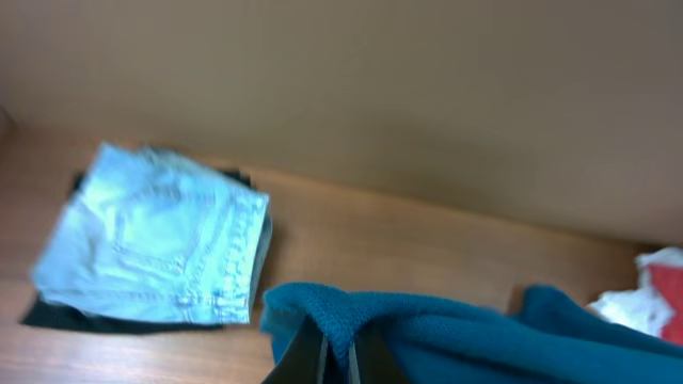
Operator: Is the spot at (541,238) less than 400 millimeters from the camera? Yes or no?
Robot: No.
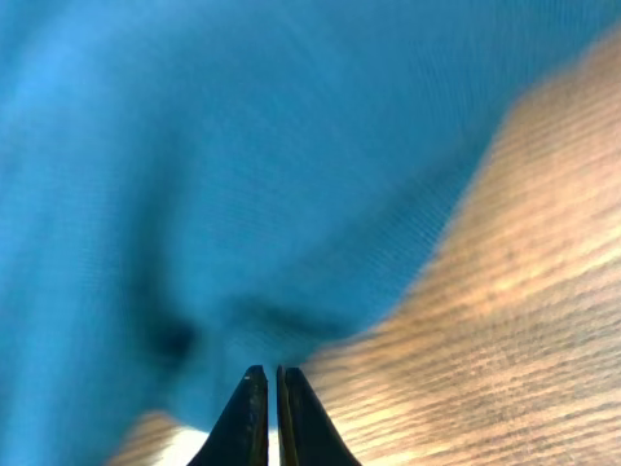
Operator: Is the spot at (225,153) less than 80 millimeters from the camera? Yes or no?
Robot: No.
